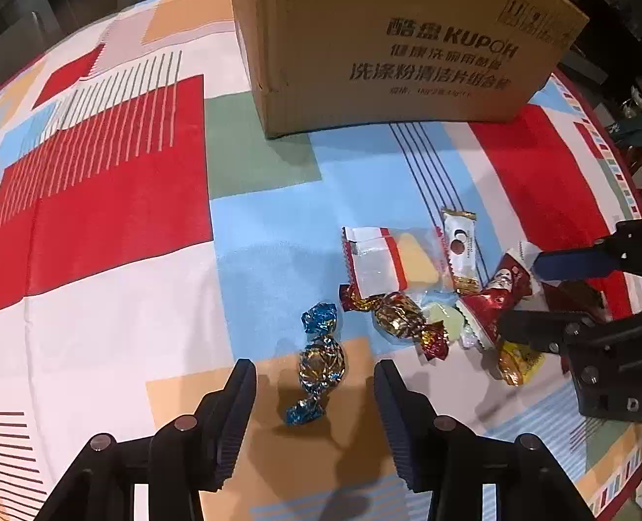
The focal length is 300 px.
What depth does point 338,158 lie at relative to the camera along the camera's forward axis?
0.195 meters

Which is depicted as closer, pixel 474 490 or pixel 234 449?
pixel 474 490

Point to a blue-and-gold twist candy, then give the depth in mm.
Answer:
(321, 364), 136 mm

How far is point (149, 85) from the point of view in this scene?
21.6 centimetres

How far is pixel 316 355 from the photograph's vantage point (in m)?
0.137

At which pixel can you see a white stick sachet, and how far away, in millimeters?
(460, 251), 170 millimeters

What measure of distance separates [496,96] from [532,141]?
8.5cm

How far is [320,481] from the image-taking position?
0.129 m

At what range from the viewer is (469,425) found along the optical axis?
144 millimetres

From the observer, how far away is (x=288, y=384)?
0.478 feet

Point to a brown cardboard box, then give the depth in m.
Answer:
(392,41), 0.132 m

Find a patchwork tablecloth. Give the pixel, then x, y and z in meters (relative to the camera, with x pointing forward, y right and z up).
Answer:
[98, 202], at (0.172, -0.160, 0.046)

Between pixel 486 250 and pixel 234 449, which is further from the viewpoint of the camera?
pixel 486 250

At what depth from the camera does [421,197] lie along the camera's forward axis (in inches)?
7.52

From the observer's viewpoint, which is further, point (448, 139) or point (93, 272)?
point (448, 139)

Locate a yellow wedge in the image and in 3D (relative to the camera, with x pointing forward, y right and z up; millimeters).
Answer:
(387,264), at (158, 35, -2)

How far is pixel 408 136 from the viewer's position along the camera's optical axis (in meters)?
0.209

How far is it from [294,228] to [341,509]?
0.540 ft

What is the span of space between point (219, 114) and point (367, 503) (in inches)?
10.95

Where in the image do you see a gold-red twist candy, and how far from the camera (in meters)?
[399, 315], 0.146 meters

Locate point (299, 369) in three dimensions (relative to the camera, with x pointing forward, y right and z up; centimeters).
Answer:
(13.8, -1.0, -5.3)

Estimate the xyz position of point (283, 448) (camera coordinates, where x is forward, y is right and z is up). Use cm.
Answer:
(13.4, -2.0, -9.7)

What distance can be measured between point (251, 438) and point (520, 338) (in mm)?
146
